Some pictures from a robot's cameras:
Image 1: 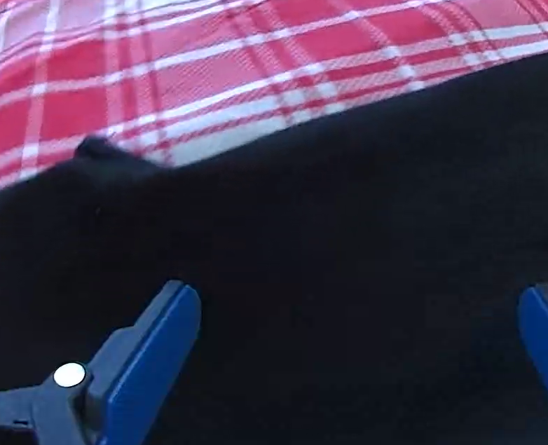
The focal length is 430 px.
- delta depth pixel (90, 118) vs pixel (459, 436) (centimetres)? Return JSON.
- {"estimate_cm": 7.4}
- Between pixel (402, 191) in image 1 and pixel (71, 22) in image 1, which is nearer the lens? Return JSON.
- {"estimate": "pixel (402, 191) in image 1"}
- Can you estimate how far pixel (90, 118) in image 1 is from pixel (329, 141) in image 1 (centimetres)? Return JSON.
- {"estimate_cm": 10.4}
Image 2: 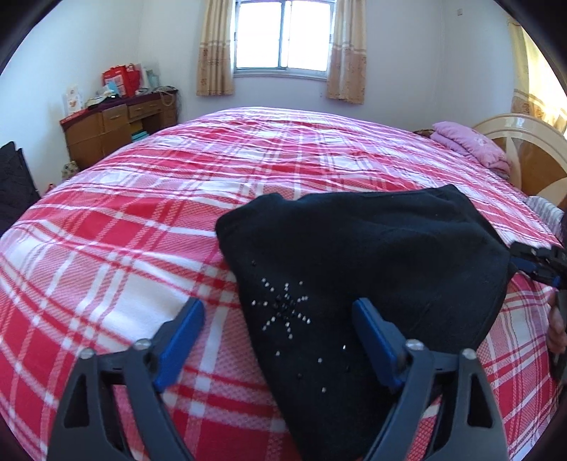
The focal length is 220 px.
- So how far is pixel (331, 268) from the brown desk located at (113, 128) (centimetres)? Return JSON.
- {"estimate_cm": 175.9}
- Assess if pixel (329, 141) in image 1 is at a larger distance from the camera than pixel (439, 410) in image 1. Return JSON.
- {"estimate": true}
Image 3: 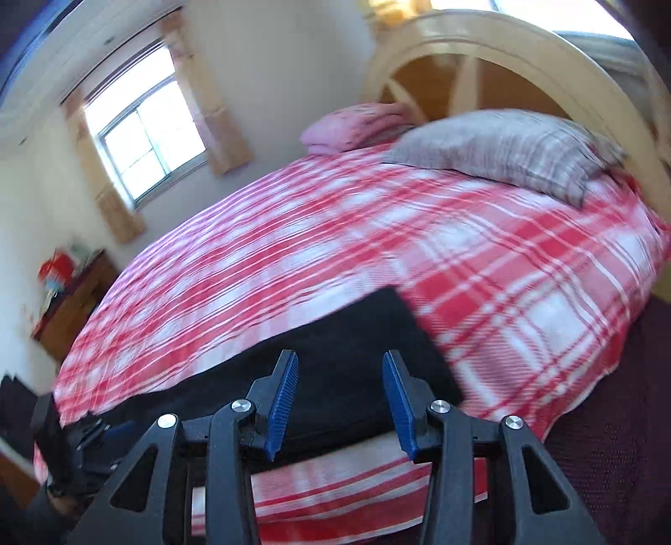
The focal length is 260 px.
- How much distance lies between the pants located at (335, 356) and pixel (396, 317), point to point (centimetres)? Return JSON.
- {"estimate_cm": 5.2}
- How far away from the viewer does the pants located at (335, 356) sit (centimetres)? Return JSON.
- {"estimate_cm": 18.0}
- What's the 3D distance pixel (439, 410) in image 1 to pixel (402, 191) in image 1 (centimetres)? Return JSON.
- {"estimate_cm": 6.8}
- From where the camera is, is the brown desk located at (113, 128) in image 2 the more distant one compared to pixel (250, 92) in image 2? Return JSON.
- {"estimate": false}
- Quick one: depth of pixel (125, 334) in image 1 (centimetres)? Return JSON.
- {"estimate_cm": 9.1}
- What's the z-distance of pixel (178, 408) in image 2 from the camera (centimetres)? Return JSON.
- {"estimate_cm": 6.8}
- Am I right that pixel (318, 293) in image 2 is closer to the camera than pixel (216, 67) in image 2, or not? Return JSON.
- {"estimate": true}
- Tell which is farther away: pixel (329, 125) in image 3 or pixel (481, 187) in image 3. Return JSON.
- {"estimate": "pixel (329, 125) in image 3"}
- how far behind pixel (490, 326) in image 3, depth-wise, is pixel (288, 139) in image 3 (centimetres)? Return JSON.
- {"estimate_cm": 184.0}
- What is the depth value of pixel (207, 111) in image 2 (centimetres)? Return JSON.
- {"estimate_cm": 190.3}
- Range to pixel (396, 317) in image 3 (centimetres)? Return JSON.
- {"estimate_cm": 17.9}
